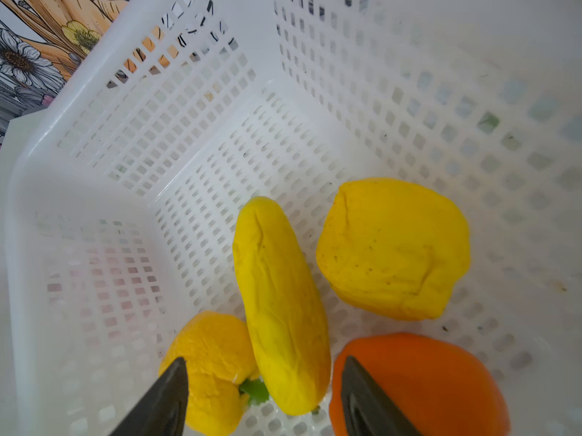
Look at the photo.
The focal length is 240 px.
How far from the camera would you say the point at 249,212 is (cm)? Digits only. 15.3
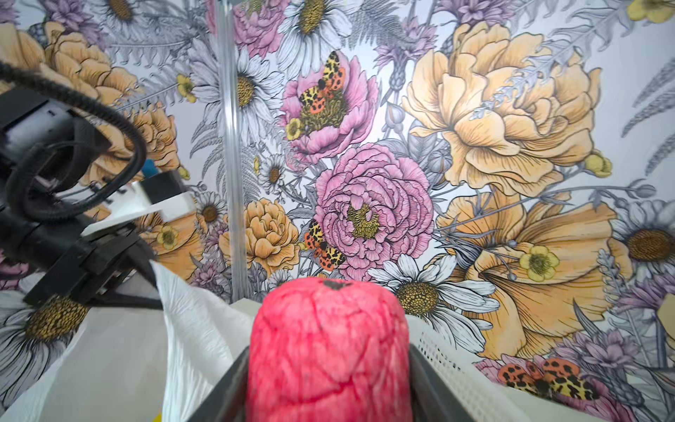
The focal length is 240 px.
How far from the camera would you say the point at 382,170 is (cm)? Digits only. 60.2
